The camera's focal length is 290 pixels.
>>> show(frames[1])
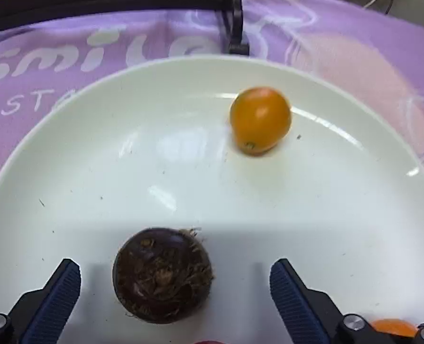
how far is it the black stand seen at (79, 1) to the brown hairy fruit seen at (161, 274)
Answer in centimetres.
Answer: 26.6
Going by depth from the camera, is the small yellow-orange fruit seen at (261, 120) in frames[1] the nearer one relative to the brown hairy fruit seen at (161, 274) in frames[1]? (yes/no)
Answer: No
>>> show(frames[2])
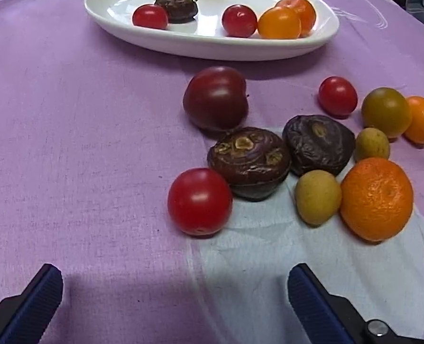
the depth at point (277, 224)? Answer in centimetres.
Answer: 14.7
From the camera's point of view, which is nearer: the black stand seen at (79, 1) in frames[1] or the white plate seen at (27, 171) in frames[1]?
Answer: white plate
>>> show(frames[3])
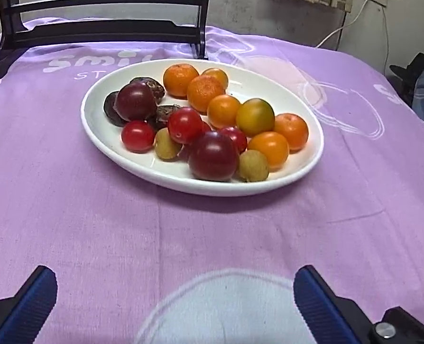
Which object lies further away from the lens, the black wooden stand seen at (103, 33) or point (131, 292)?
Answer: black wooden stand seen at (103, 33)
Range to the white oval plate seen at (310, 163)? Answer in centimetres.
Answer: 24.9
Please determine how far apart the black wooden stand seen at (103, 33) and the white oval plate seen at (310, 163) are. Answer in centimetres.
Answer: 40.0
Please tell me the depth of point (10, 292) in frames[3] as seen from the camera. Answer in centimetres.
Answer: 15.2
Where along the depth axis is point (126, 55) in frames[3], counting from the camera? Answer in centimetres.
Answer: 44.1
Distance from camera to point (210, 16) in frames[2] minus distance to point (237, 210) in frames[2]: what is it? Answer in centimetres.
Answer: 12.2
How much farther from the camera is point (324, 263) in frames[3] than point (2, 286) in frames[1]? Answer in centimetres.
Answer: 12.2
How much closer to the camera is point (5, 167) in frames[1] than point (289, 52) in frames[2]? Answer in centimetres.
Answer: 8.2
